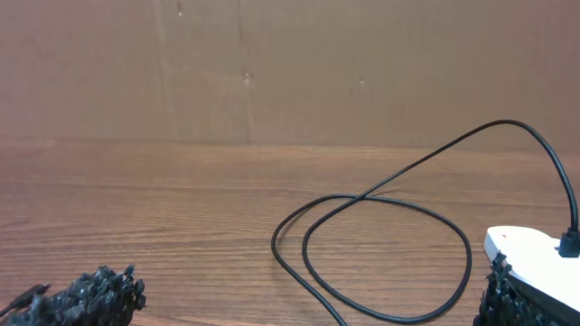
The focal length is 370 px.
Prompt: Of the spot at pixel (359,189) and the spot at pixel (12,9), which lies nearer to the camera? Use a full sentence.
Response: Of the spot at pixel (359,189) and the spot at pixel (12,9), the camera is closer to the spot at pixel (359,189).

Prompt: please estimate depth for the spot at pixel (534,191)
Use a full sentence.
Response: The image puts the spot at pixel (534,191) at a depth of 0.474 meters.

Prompt: Estimate how far from the lens the spot at pixel (192,242) is. Use a full sentence.
Response: The depth at the spot at pixel (192,242) is 0.417 meters.

Prompt: Which one is more distant from the lens: the spot at pixel (485,229) or the spot at pixel (220,139)? Use a full sentence.
Response: Of the spot at pixel (485,229) and the spot at pixel (220,139), the one sitting further away is the spot at pixel (220,139).

Prompt: How far is the spot at pixel (207,277) from me, looking through this camera? Use a full sentence.
Response: The spot at pixel (207,277) is at a depth of 0.366 meters.

Prompt: Based on this photo, what's the distance between the spot at pixel (485,229) and the spot at pixel (359,189)? Reply in plain English.
Response: Straight-line distance, the spot at pixel (485,229) to the spot at pixel (359,189): 0.165 meters.

